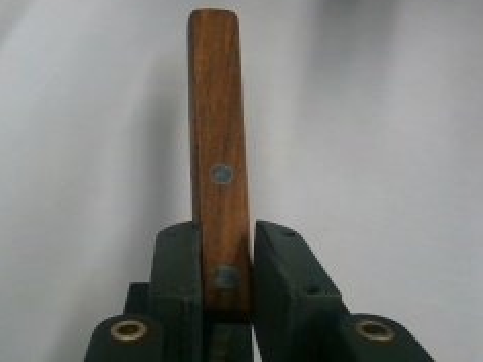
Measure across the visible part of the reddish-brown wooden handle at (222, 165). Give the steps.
Actual size ≈ 1.2 cm
Edges: (193, 167), (244, 164)
Apparent size = √((244 - 193)² + (167 - 164)²) = 51 px
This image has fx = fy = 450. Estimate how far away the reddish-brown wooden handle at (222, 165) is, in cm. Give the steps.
Distance = focal length · actual size / apparent size = 450 · 1.2 / 51 = 10.6 cm
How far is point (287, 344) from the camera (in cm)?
7.3
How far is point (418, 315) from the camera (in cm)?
14.9
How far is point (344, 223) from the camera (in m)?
0.16
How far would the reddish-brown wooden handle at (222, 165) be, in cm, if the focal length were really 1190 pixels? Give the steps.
Distance = focal length · actual size / apparent size = 1190 · 1.2 / 51 = 28.0 cm
